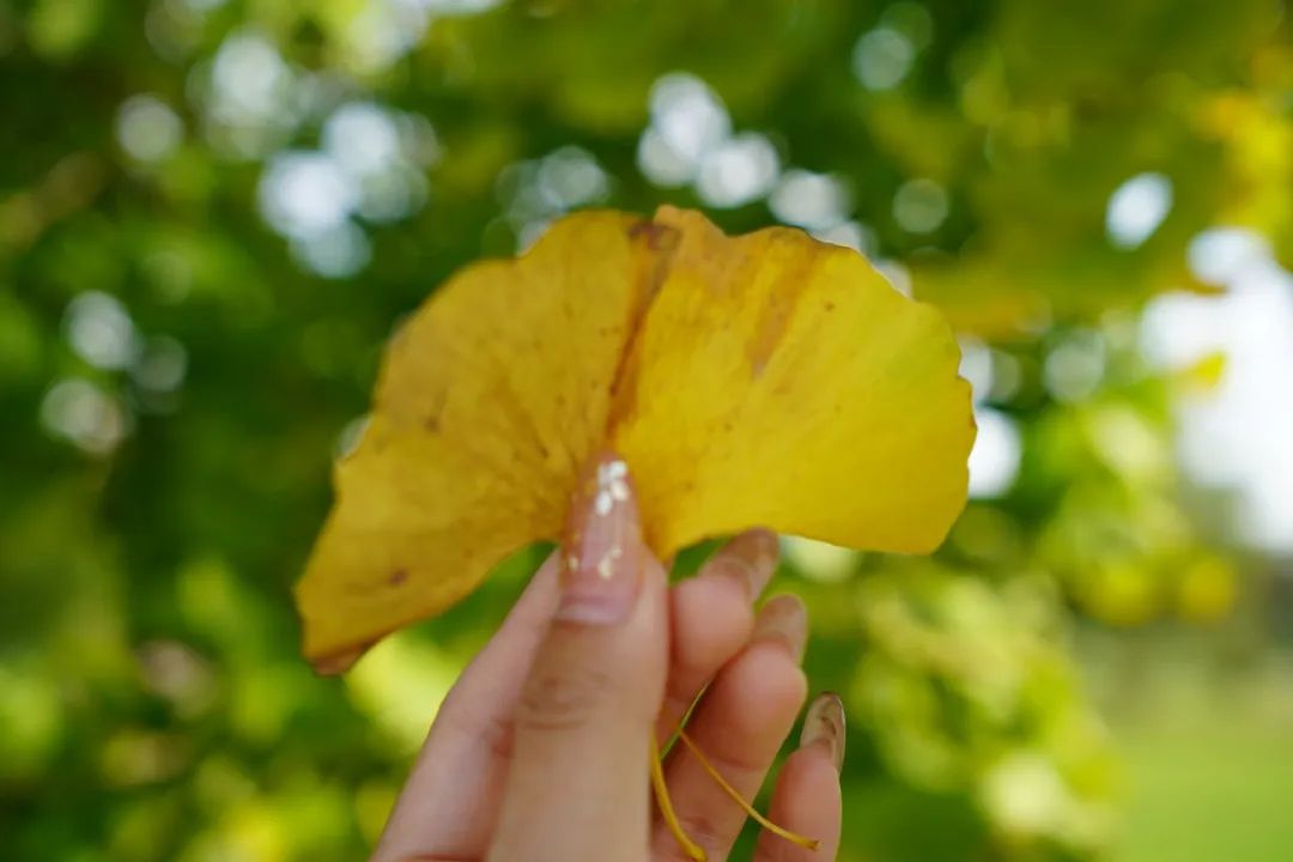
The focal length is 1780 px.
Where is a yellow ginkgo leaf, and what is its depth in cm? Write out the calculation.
Pixel: (649, 389)
Edge pixels: (339, 483), (954, 343)
Size in the image = √((954 − 339)² + (483 − 343)²) = 631 px
Physical size ≈ 8.2 cm
Depth = focal length × physical size ÷ size in the image = 1780 × 8.2 ÷ 631 = 23.1 cm
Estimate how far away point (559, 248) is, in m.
0.229
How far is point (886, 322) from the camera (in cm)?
22.1
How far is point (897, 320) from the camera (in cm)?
22.1
